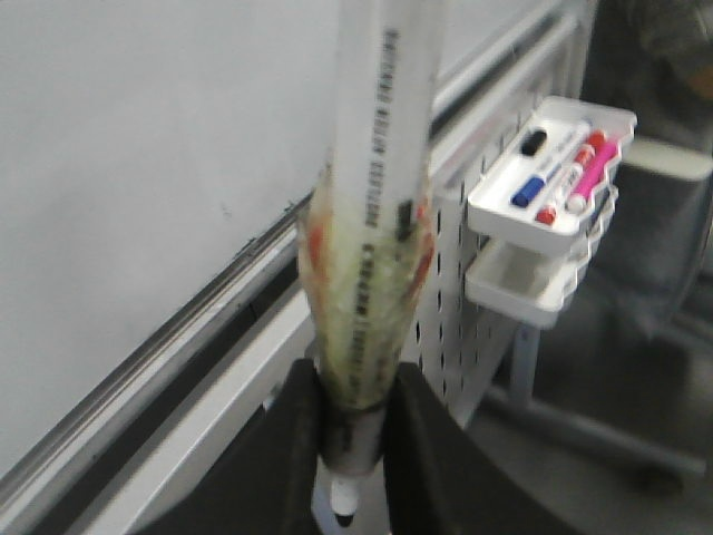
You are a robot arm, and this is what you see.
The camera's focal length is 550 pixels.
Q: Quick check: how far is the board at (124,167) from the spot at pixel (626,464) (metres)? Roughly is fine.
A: about 1.01 m
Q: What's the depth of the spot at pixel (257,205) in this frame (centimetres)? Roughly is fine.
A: about 22 cm
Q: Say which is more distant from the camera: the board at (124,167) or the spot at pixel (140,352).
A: the spot at pixel (140,352)
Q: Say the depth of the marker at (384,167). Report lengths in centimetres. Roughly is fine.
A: about 9 cm
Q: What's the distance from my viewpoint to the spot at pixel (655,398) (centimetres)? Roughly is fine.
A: about 100 cm
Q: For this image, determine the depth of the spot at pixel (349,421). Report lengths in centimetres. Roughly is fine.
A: about 12 cm
